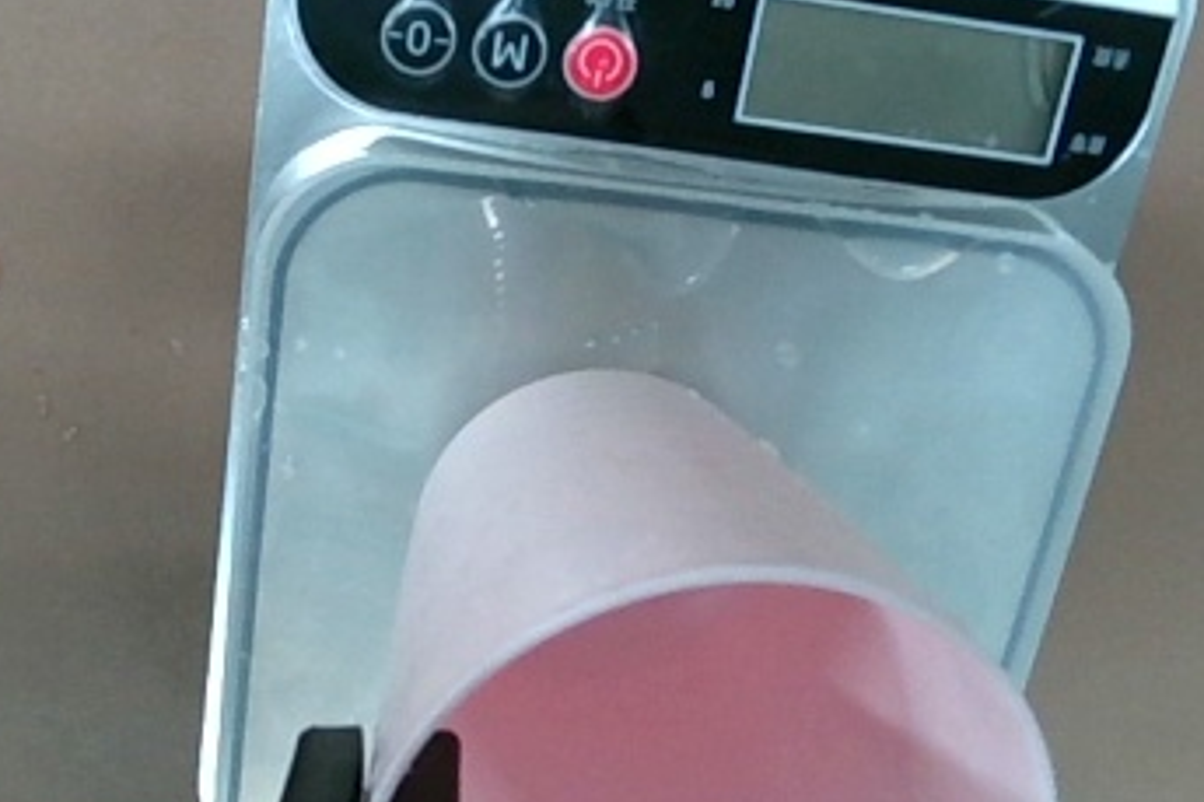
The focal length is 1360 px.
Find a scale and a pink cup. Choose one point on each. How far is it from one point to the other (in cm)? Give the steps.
Scale: pixel (775, 120), depth ≈ 21.8 cm
Pink cup: pixel (705, 698), depth ≈ 21.1 cm
Gap across the image ≈ 9.2 cm
Depth gap = 21.8 - 21.1 = 0.7 cm
Distance = √(gap across the image² + depth gap²) = √(9.2² + 0.7²) = 9.2 cm
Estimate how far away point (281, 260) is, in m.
0.212
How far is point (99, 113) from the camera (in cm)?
23.3
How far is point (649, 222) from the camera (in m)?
0.212
